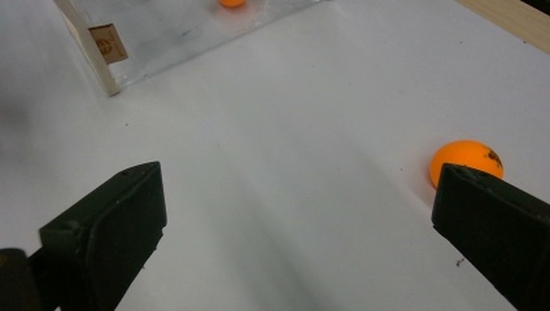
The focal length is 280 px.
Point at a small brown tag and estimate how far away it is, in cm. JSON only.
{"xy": [105, 36], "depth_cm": 20.5}
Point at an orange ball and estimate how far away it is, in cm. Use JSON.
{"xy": [468, 153], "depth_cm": 17.0}
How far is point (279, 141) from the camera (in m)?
0.217
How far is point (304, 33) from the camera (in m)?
0.278
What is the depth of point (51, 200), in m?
0.196
